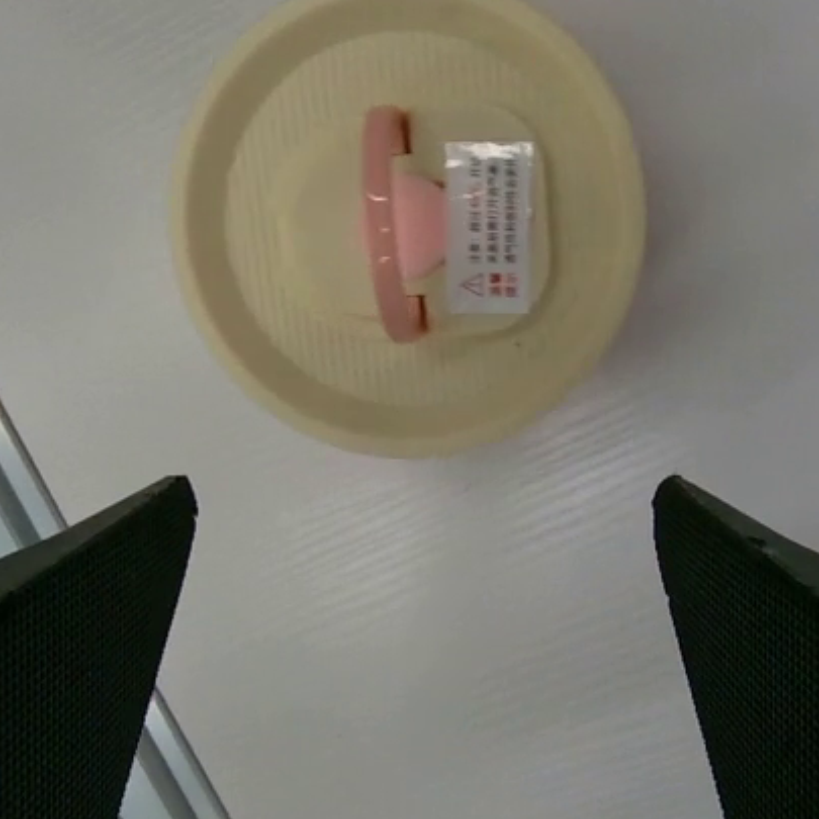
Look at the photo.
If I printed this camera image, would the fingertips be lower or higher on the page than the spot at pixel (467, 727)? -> In the camera image, the fingertips appear higher than the spot at pixel (467, 727).
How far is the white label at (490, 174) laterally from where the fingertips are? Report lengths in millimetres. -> 16 millimetres right to line up with the white label at (490, 174).
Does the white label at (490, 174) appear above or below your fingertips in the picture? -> The white label at (490, 174) appears above the fingertips in the picture.
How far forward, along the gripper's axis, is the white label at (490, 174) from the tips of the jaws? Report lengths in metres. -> That'd be 0.076 metres.
